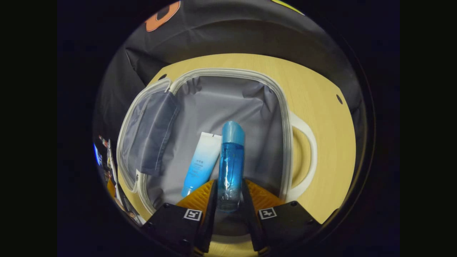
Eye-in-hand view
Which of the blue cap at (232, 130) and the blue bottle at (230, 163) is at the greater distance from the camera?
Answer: blue cap
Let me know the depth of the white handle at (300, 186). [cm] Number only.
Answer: 12.4
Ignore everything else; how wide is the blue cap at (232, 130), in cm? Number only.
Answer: 3.8
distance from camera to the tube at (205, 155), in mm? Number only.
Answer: 192
